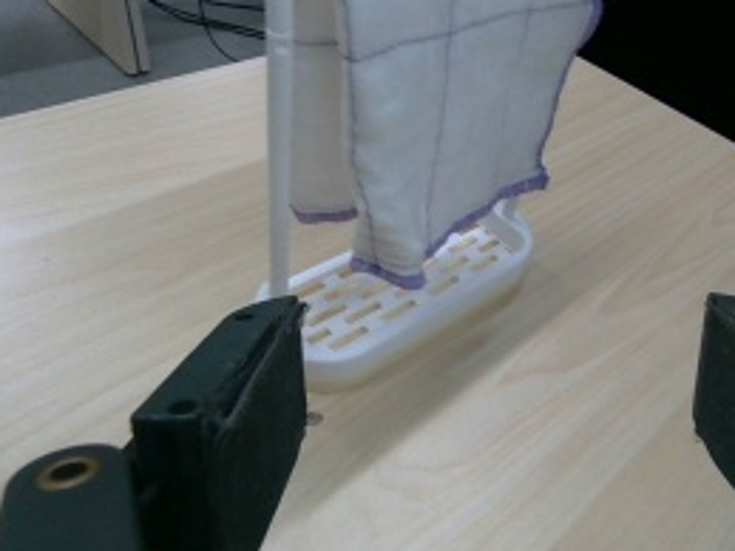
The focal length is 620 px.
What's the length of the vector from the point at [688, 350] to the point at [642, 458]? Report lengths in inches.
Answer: ~3.3 inches
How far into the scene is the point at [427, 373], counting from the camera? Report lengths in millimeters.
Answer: ~304 millimeters
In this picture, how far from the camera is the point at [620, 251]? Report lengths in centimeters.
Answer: ~38.3 centimeters
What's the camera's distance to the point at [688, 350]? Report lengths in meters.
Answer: ~0.327 meters
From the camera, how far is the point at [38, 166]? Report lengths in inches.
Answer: ~15.4 inches
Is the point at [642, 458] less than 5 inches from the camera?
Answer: Nope
